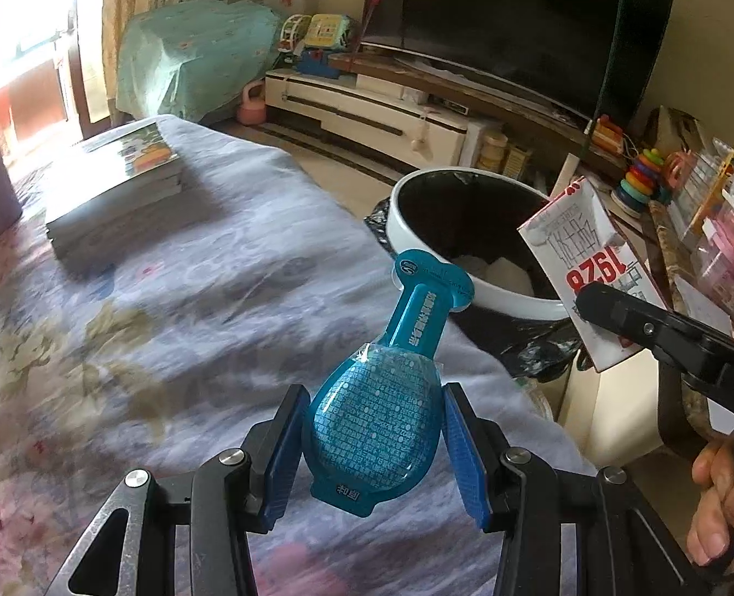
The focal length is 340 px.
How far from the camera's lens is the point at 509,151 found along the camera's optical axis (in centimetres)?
108.5

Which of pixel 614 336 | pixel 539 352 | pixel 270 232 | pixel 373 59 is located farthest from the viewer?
pixel 373 59

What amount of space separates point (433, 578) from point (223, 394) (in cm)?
13.9

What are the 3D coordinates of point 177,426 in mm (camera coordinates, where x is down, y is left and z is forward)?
(67, 100, 149)

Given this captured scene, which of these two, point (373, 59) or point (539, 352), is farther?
point (373, 59)

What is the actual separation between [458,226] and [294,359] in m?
0.25

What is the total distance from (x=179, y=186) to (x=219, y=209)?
7.4cm

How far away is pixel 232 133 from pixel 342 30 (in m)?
0.78

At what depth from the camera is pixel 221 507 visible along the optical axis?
2.15 inches

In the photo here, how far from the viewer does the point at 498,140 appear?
105.0 centimetres

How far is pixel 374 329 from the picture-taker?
0.19m

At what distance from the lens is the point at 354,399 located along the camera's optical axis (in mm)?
94

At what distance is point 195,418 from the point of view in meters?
0.15

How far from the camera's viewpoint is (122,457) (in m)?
0.13

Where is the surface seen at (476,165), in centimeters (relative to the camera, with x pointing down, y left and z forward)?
(-49.7, -40.6, 115.8)

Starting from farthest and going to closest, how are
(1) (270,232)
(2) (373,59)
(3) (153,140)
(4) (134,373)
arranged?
1. (2) (373,59)
2. (3) (153,140)
3. (1) (270,232)
4. (4) (134,373)

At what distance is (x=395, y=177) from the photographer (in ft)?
4.33

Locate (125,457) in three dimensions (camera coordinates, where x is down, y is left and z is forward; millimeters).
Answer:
(84, 130, 133)

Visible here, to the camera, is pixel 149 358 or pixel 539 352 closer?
pixel 149 358

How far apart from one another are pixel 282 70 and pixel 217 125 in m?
0.47

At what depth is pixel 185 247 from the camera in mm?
235

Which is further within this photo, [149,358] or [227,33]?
[227,33]

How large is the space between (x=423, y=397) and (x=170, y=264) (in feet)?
0.70
